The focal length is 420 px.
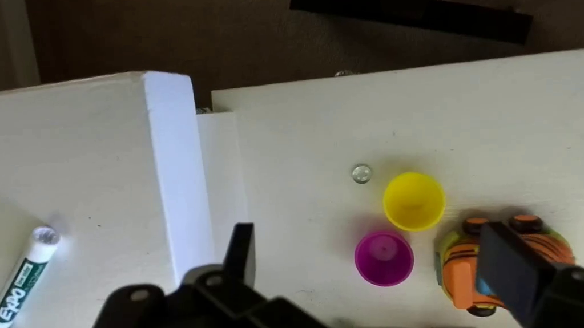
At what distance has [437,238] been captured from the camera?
447mm

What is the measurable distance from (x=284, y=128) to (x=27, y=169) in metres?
0.252

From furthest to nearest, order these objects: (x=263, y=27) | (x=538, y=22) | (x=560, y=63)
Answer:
(x=263, y=27) → (x=538, y=22) → (x=560, y=63)

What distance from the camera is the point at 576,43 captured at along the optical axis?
3.730ft

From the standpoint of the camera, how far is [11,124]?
0.284m

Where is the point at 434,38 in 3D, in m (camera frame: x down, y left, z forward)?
(-0.358, -0.408, 1.218)

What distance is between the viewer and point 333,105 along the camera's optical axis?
0.448 m

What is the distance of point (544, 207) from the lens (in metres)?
0.417

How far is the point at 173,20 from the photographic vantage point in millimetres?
1404

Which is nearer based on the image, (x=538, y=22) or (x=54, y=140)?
(x=54, y=140)

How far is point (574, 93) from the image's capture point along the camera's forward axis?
39.5 centimetres

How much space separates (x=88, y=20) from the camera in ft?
4.847

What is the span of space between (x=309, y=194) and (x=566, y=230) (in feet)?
0.858

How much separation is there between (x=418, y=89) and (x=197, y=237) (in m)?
0.263

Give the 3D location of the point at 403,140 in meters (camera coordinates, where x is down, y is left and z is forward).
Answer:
(-0.025, -0.116, 0.437)

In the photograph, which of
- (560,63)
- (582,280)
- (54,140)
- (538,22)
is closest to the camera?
(582,280)

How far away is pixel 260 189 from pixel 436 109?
0.209 m

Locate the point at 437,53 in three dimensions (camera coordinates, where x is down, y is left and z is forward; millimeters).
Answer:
(-317, -418, 1226)

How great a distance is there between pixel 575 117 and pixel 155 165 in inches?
14.96

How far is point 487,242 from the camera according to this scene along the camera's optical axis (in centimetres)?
15.1

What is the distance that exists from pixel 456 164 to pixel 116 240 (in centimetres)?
32.7

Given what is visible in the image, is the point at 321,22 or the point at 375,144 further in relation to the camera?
the point at 321,22

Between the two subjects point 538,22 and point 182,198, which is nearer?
point 182,198
